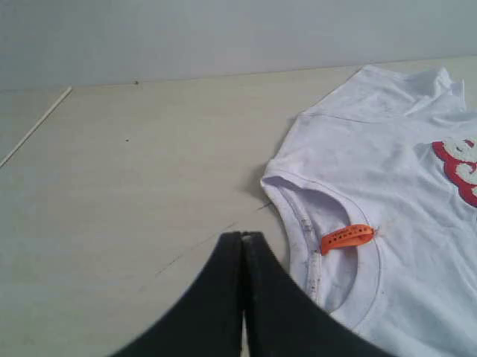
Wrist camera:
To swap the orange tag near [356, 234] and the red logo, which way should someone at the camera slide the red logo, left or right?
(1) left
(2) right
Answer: (1) left
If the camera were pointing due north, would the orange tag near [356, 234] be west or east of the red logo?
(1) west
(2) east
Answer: (1) west
